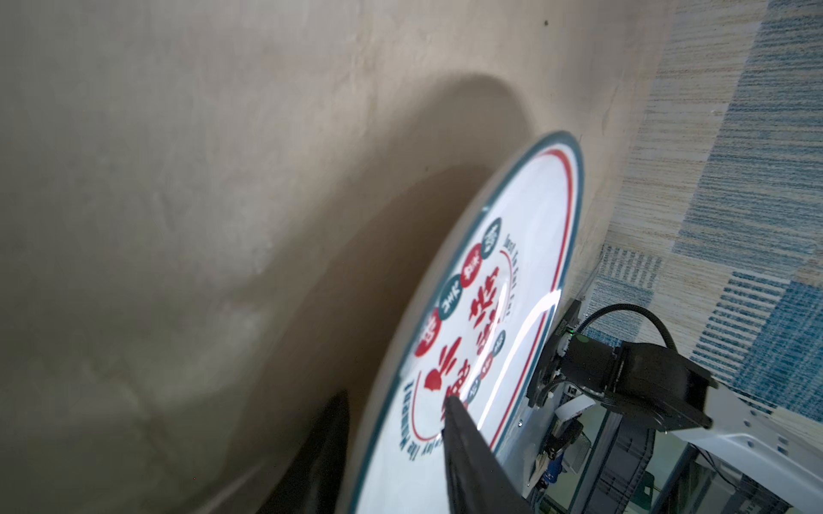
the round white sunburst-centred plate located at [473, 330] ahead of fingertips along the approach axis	3.8 centimetres.
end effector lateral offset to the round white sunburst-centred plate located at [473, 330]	Right: 3.4 centimetres.
